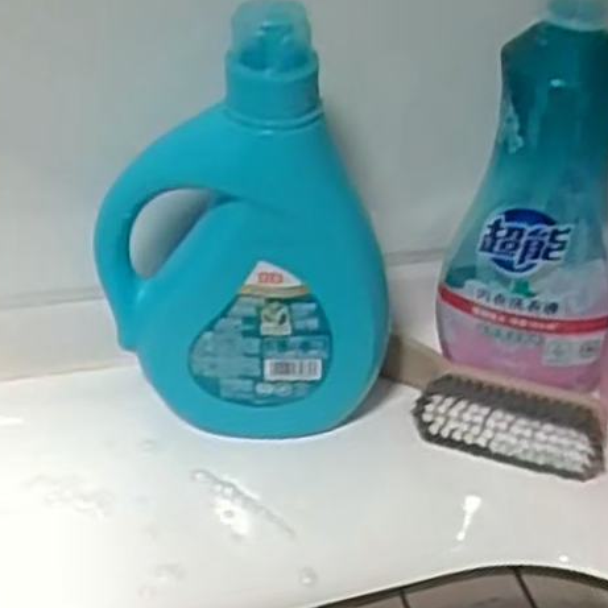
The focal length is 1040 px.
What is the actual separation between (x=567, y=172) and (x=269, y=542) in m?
0.26

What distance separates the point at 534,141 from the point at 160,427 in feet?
0.87

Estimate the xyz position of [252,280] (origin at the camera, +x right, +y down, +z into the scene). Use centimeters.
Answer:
(-2.6, -1.2, 53.8)

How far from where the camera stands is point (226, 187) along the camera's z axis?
524 mm

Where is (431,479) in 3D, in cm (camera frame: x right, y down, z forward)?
(7.5, 10.3, 60.1)

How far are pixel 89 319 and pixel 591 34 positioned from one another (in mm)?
326

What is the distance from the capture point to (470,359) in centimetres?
61.6

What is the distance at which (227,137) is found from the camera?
51.7 cm

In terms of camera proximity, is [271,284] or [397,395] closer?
[271,284]

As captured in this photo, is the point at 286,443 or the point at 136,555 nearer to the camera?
the point at 136,555

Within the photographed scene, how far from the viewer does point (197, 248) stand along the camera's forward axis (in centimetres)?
55.3

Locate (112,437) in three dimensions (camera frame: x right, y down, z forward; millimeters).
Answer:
(-111, 78, 610)

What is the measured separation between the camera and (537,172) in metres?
0.56

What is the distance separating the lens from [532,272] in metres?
0.56

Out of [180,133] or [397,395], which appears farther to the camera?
[397,395]

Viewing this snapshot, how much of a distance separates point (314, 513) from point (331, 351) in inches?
3.52

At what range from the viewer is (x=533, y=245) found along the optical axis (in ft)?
1.82

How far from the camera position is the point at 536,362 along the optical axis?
588 millimetres

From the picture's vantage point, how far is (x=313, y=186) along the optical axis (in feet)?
1.73

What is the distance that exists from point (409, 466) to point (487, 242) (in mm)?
142

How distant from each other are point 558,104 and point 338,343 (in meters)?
0.17
